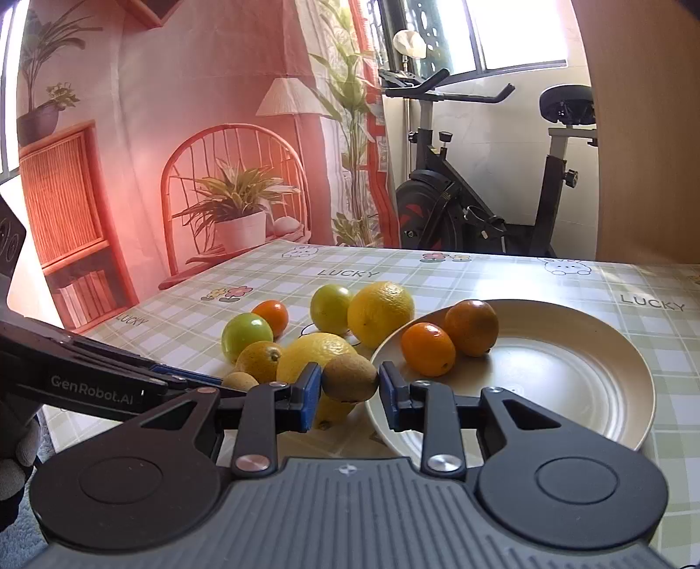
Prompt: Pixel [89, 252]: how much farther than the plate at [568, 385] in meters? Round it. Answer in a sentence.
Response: My estimate is 0.37 m.

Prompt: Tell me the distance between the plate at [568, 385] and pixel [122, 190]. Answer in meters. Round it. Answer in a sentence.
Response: My estimate is 0.82 m.

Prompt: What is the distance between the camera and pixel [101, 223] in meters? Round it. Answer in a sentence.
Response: It's about 0.56 m away.

